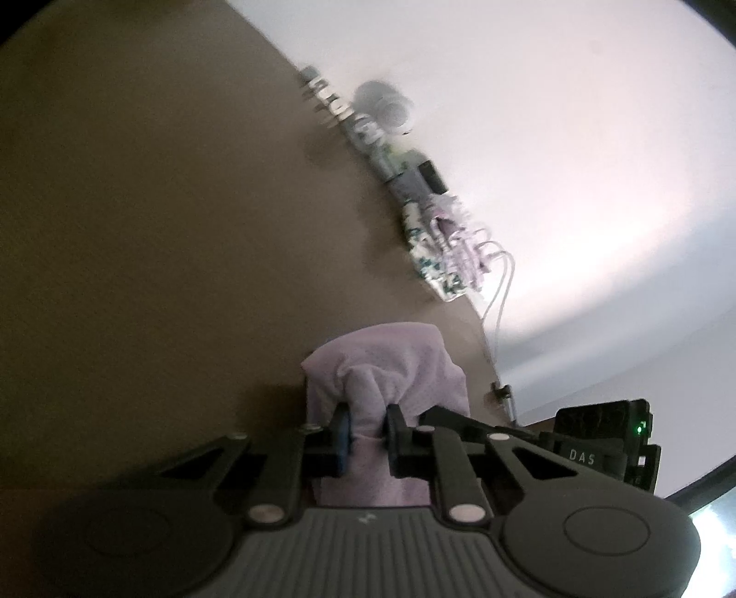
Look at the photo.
> Give the depth of the point at (549, 313) relative to the camera. Answer in m.
0.969
> Range to the point at (438, 126) in m?
0.597
> Tell me the distance from the camera to the point at (176, 429). Answer in m.
0.113
> Can you tell how far the point at (374, 471) is from the camera in m?
0.136
> how far apart the point at (374, 471) and the point at (549, 313)
Answer in m.
1.013
> Where along the depth axis is the point at (604, 259), counting from the camera in m?
0.811
